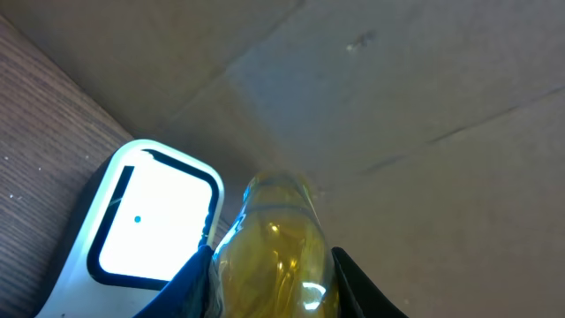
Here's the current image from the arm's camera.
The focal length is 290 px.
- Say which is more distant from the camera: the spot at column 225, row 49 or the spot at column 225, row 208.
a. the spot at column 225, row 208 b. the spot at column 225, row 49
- a. the spot at column 225, row 208
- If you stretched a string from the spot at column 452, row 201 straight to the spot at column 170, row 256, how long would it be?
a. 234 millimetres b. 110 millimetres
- a. 234 millimetres
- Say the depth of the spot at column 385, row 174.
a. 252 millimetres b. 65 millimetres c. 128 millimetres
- a. 252 millimetres
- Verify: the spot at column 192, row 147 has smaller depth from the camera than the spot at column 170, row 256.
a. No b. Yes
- a. No
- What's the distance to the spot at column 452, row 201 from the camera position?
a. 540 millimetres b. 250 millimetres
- b. 250 millimetres
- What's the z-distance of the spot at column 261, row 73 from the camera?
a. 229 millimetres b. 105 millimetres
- a. 229 millimetres
